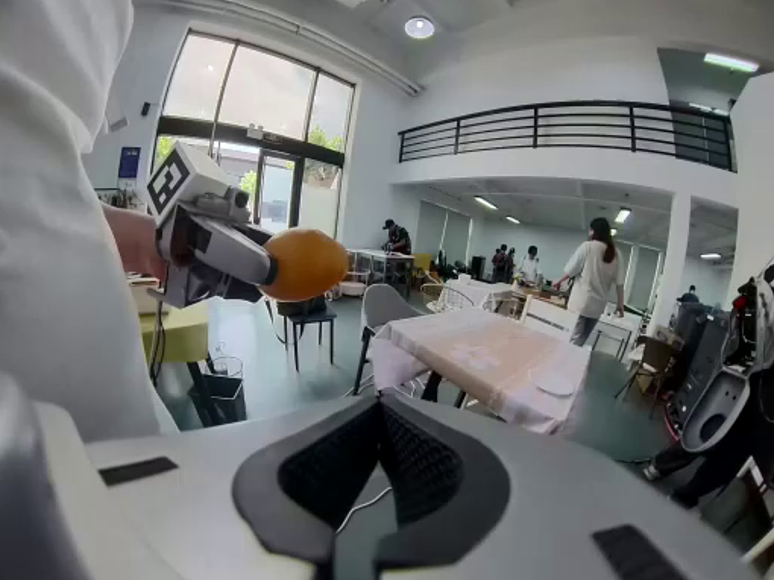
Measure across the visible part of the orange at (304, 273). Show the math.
Physical size ≈ 6.3 cm
Opposite edges: (303, 301), (308, 230)
Apparent size = sqrt((308 - 303)^2 + (301 - 230)^2) = 71 px
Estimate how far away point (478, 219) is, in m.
6.887
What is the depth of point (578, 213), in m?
4.285
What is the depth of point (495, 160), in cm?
355.0
